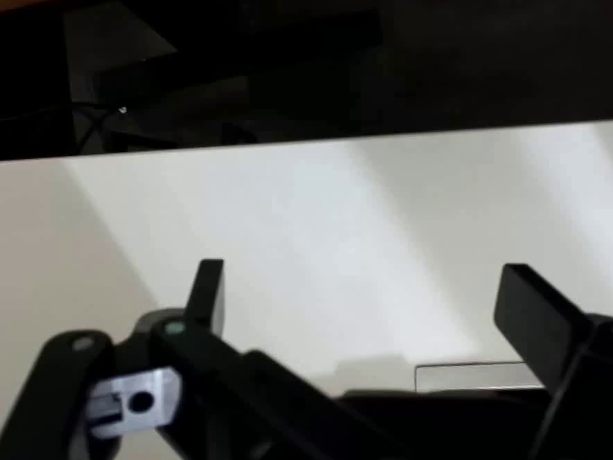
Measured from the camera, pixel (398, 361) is 36 cm away.
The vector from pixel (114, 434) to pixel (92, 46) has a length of 139 cm.
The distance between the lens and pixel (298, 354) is 36 cm.
